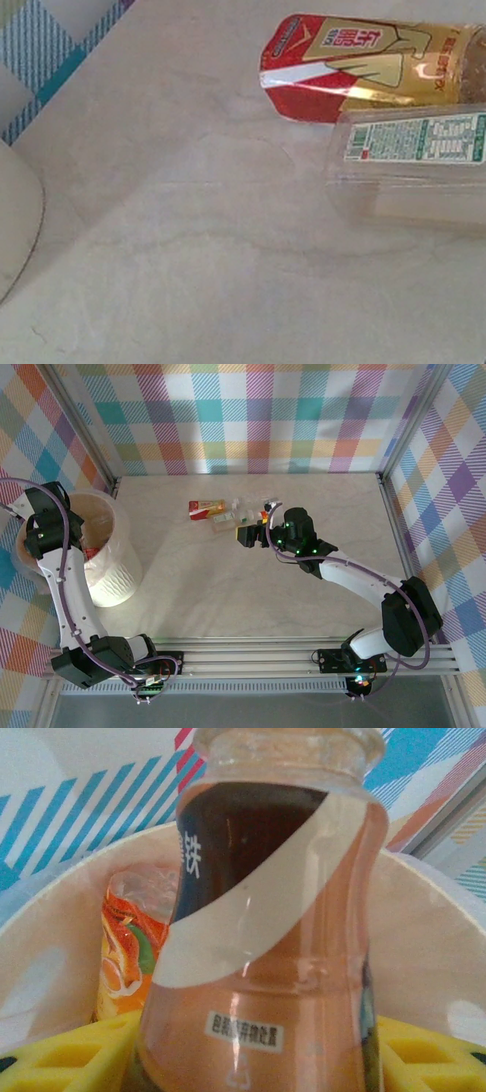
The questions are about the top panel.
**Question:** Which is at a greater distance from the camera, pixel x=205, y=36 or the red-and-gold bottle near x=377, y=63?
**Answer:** pixel x=205, y=36

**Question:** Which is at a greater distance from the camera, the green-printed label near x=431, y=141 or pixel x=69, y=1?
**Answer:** pixel x=69, y=1

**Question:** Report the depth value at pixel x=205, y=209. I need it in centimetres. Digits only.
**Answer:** 43.0

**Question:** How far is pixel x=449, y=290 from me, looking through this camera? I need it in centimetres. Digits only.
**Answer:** 31.7

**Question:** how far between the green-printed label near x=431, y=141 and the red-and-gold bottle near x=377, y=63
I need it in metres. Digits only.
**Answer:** 0.069

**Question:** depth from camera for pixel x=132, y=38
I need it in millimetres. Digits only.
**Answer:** 636

